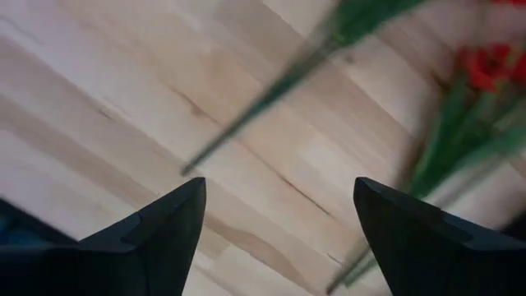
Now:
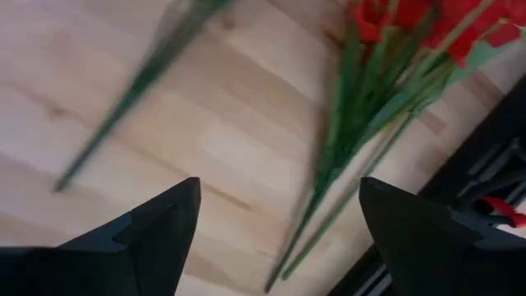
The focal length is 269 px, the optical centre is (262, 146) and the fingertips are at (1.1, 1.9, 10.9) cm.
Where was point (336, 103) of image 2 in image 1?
[434, 137]
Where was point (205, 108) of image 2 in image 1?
[314, 125]
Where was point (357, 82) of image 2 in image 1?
[457, 122]
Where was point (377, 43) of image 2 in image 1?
[486, 92]
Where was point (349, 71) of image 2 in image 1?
[450, 110]
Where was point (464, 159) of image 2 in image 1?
out of view
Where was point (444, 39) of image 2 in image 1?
out of view
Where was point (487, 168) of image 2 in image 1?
out of view
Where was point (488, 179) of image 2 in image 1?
out of view
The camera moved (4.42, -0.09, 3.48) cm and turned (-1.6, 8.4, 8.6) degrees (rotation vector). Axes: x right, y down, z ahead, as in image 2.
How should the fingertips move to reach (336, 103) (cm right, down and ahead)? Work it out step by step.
Same point in image 1: (434, 137)
Lens distortion: small
Without the rotation = (434, 137) rotated by (1.6, -8.4, -8.6) degrees = (380, 110)
Shift in x = 380 − 336 = 44 px
Pixels from centre = 380 − 262 = 118 px
Depth = (focal length × move right − pixels from centre × move ahead) ÷ shift = (269 × 4.42 − 118 × 3.48) ÷ 44 = (1188.98 − 410.64) ÷ 44 = 778.34 ÷ 44 = 17.7 cm
Right of the camera = (x − centre x) × depth ÷ focal length = (336 − 262) × 17.7 ÷ 269 = 4.9 cm
Down from the camera = (y − centre y) × depth ÷ focal length = (103 − 146) × 17.7 ÷ 269 = -2.8 cm
From the fingertips = (right, down, depth) − fingertips = (4.9, -2.8, 17.7) − (1.1, 1.9, 10.9) = (3.8, -4.7, 6.8) cm
If I closed now, would that point be between the fingertips? no
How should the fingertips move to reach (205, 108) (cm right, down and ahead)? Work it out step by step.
Same point in image 1: (314, 125)
Lens distortion: small
Without the rotation = (314, 125) rotated by (1.6, -8.4, -8.6) degrees = (270, 113)
Shift in x = 270 − 205 = 65 px
Pixels from centre = 270 − 262 = 8 px
Depth = (focal length × move right − pixels from centre × move ahead) ÷ shift = (269 × 4.42 − 8 × 3.48) ÷ 65 = (1188.98 − 27.84) ÷ 65 = 1161.14 ÷ 65 = 17.9 cm
Right of the camera = (x − centre x) × depth ÷ focal length = (205 − 262) × 17.9 ÷ 269 = -3.8 cm
Down from the camera = (y − centre y) × depth ÷ focal length = (108 − 146) × 17.9 ÷ 269 = -2.5 cm
From the fingertips = (right, down, depth) − fingertips = (-3.8, -2.5, 17.9) − (1.1, 1.9, 10.9) = (-4.9, -4.4, 7.0) cm
If I closed now, would that point be between the fingertips? no
